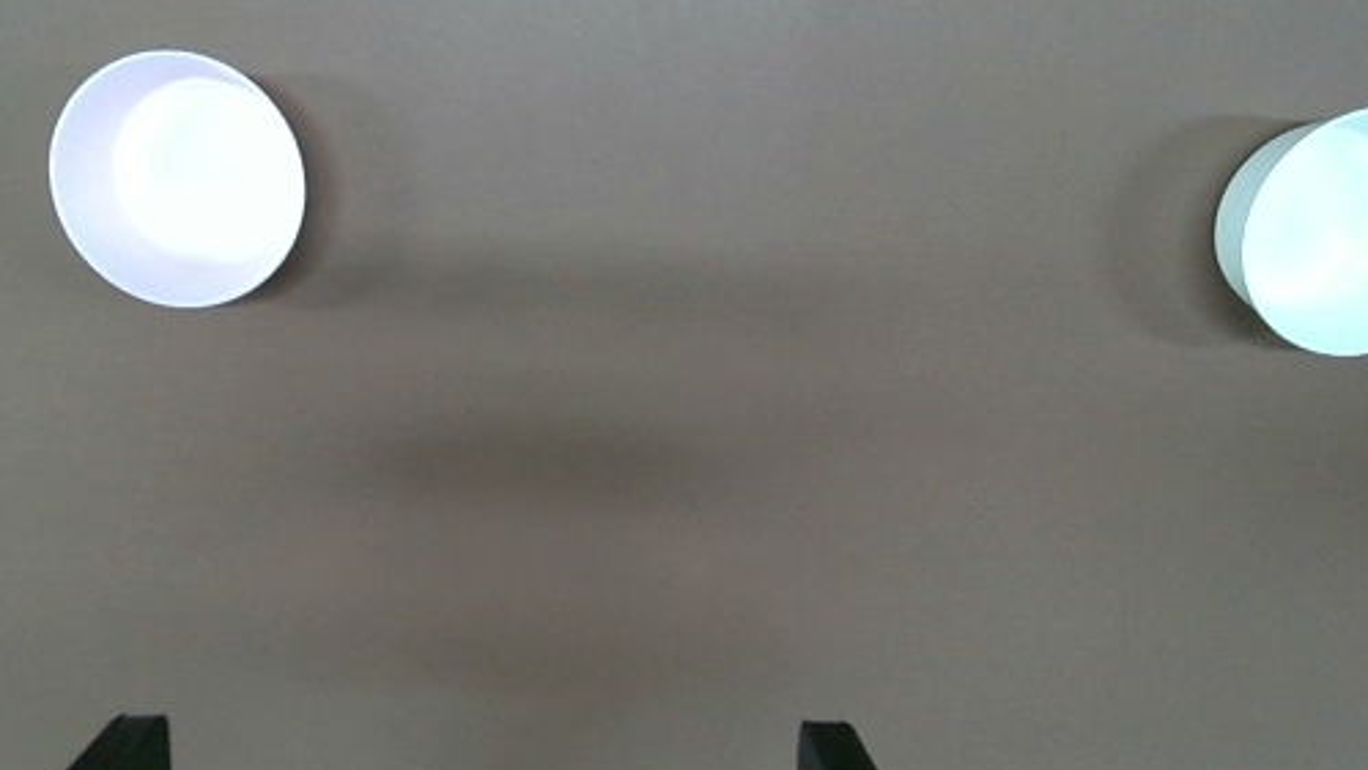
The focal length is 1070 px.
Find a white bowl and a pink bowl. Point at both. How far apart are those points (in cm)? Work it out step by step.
White bowl: pixel (1341, 231), depth ≈ 51.5 cm
Pink bowl: pixel (179, 179), depth ≈ 53.0 cm
Difference across the image ≈ 57.3 cm
Depth difference = 53.0 - 51.5 = 1.5 cm
Distance = sqrt(difference across the image^2 + depth difference^2) = sqrt(57.3^2 + 1.5^2) = 57.3 cm
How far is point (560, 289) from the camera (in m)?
0.55
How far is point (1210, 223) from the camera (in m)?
0.53
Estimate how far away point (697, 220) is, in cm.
53.5
